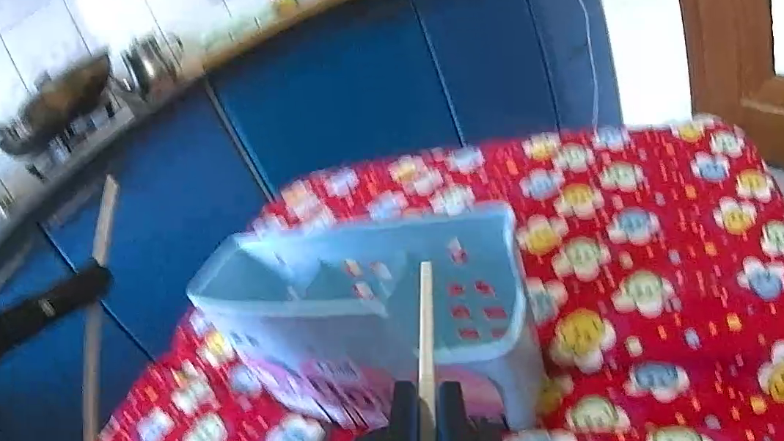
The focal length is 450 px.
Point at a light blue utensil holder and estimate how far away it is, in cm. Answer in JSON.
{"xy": [321, 310], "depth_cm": 20.4}
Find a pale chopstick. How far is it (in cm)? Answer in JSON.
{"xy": [101, 243], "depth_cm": 18.3}
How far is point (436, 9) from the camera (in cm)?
87.4
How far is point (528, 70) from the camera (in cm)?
111.8
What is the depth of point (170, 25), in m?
0.933
